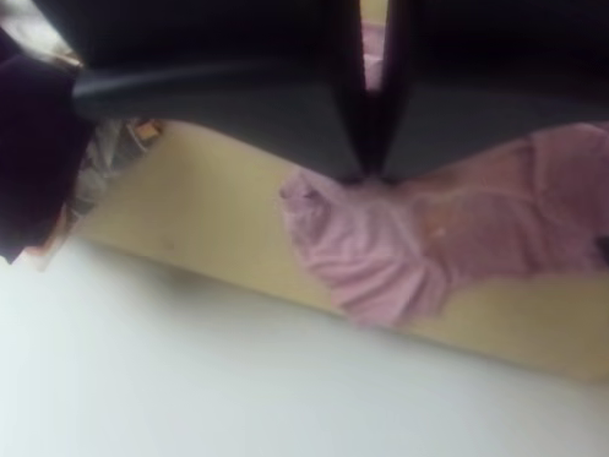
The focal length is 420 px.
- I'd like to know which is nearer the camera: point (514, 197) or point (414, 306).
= point (514, 197)
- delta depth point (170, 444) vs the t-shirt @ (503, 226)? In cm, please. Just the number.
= 9.2
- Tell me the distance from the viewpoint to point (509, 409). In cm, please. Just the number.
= 77.6
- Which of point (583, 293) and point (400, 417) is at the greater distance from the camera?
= point (400, 417)
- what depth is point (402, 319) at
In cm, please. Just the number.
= 62.7
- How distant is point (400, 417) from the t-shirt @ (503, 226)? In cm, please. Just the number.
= 42.6
